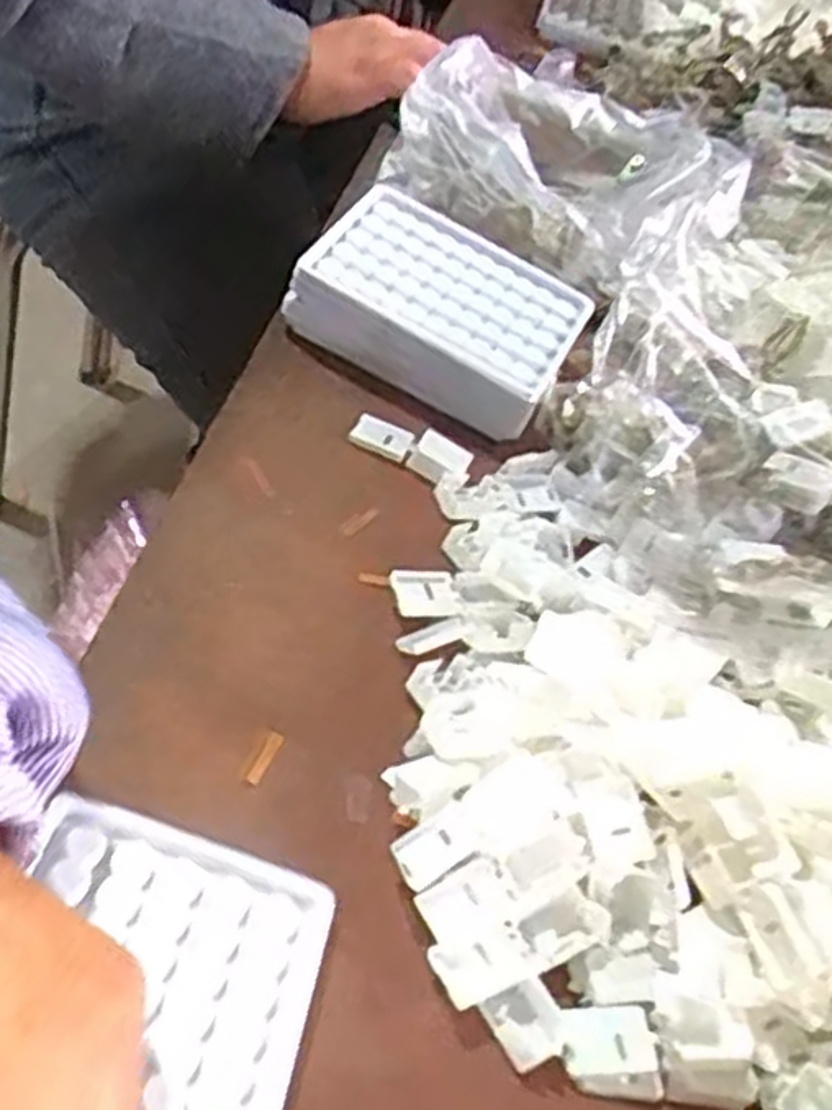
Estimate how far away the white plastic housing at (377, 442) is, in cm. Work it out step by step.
Opposite edges: (351, 428), (411, 453)
Real size: about 3.0 cm
Size in the image = sqrt((411 - 351)^2 + (453 - 428)^2) = 65 px
Focal length: about 1020 px
Distance from the camera = focal length * real size / size in the image = 1020 * 3.0 / 65 = 47.1 cm
